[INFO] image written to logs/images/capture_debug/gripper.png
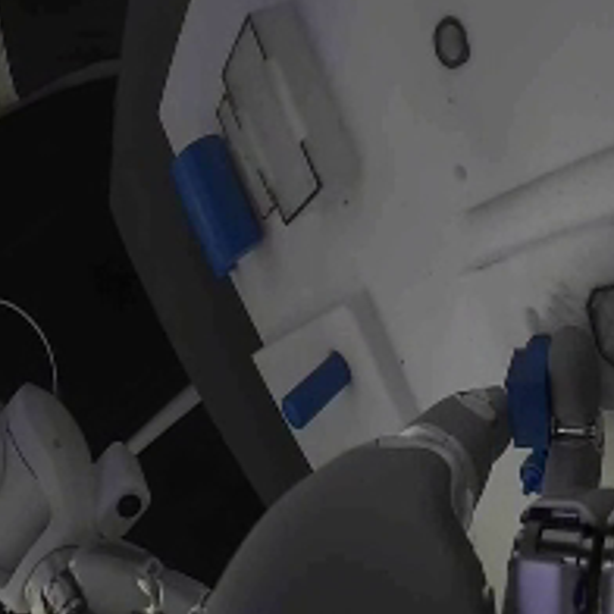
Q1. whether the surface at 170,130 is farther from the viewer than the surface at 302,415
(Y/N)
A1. Y

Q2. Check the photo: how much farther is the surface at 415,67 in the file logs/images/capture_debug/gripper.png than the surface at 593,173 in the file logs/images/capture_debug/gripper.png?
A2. Roughly 31 millimeters.

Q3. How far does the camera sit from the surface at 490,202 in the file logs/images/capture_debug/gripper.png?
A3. The depth is 136 millimeters.

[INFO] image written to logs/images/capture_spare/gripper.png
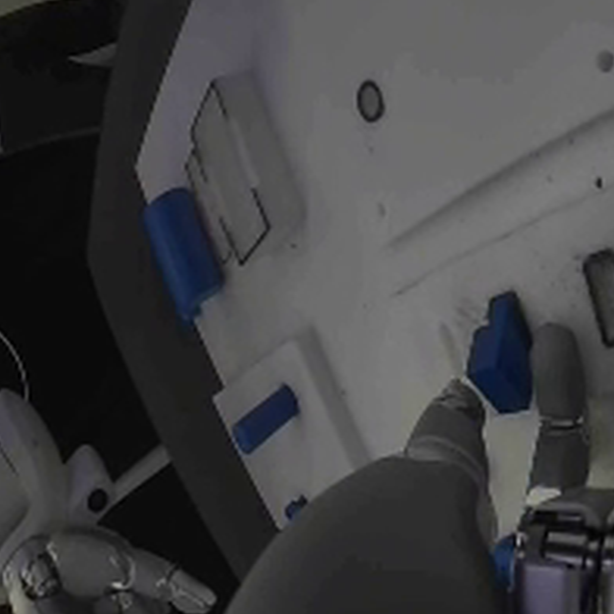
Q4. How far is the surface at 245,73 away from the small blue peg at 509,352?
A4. approx 171 millimeters

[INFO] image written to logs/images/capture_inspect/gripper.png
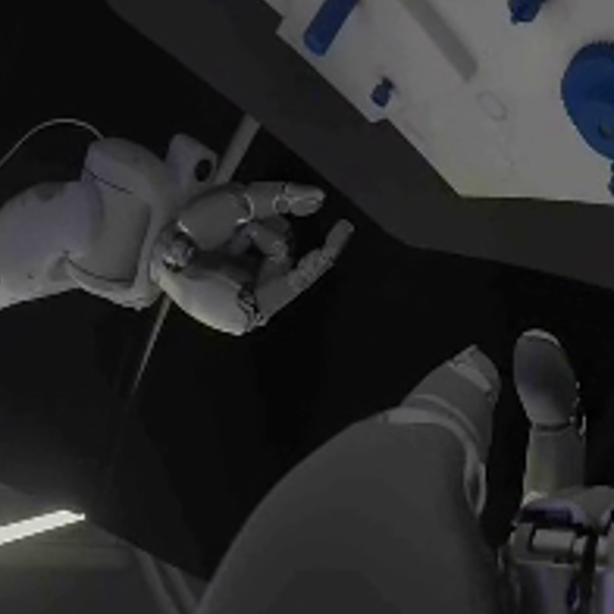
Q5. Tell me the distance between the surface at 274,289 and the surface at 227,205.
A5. roughly 66 millimeters

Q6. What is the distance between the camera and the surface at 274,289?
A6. I'd estimate 358 millimeters.

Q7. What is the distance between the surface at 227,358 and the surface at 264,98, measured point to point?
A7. Just about 637 millimeters.

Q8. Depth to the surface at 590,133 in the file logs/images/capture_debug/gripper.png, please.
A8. The surface at 590,133 in the file logs/images/capture_debug/gripper.png sits about 92 millimeters away.

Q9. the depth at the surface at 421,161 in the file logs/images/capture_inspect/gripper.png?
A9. I'd estimate 451 millimeters.

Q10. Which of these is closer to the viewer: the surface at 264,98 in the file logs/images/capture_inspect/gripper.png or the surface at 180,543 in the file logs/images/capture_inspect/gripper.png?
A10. Looks like the surface at 264,98 in the file logs/images/capture_inspect/gripper.png.

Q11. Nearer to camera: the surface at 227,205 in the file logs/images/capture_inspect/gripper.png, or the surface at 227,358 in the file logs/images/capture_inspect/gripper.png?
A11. The surface at 227,205 in the file logs/images/capture_inspect/gripper.png, I think.

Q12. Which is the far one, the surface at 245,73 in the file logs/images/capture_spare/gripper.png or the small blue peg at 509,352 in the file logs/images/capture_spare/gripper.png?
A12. Probably the surface at 245,73 in the file logs/images/capture_spare/gripper.png.

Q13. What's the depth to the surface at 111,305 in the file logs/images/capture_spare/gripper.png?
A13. 610 millimeters or so.

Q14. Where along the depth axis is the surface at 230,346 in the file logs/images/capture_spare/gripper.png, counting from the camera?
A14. It's about 325 millimeters away.

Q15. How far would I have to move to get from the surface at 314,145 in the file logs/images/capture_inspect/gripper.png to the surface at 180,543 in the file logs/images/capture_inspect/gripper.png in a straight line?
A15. It's about 935 millimeters.

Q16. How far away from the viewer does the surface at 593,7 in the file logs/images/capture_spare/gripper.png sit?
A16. Estimated at 88 millimeters.

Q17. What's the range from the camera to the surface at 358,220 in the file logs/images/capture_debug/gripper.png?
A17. The camera is 196 millimeters from the surface at 358,220 in the file logs/images/capture_debug/gripper.png.

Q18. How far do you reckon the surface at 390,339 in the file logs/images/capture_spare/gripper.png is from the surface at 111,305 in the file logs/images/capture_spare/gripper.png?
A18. Roughly 532 millimeters in a straight line.

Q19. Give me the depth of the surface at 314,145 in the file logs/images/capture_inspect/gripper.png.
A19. Depth: 626 millimeters.

